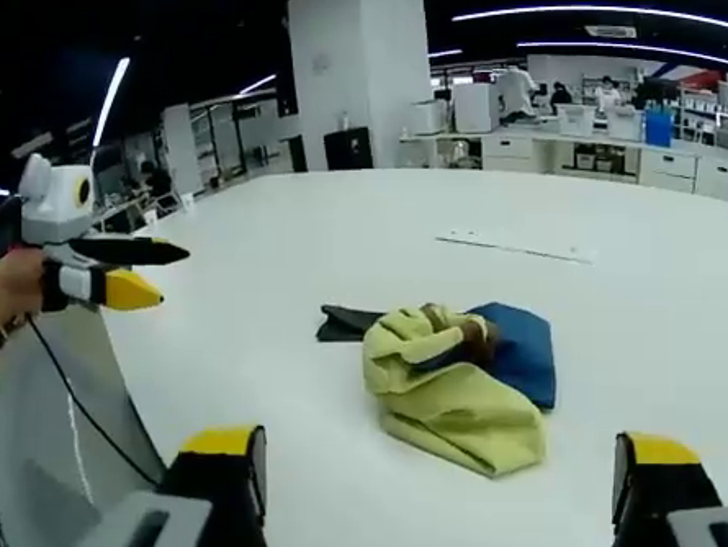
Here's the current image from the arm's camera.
<question>Judge whether point (x=241, y=311) lies more than 0.9 ft away from the camera. True or false?</question>
<answer>true</answer>
<question>From the camera's viewpoint, is point (x=182, y=166) closer in than point (x=231, y=259)? True or false?</question>
<answer>false</answer>
<question>Is the separation between point (x=596, y=28) and the camera under 7 ft? True or false?</question>
<answer>false</answer>
<question>Along the viewing direction, how far away is point (x=339, y=533)?</question>
<answer>0.6 ft</answer>
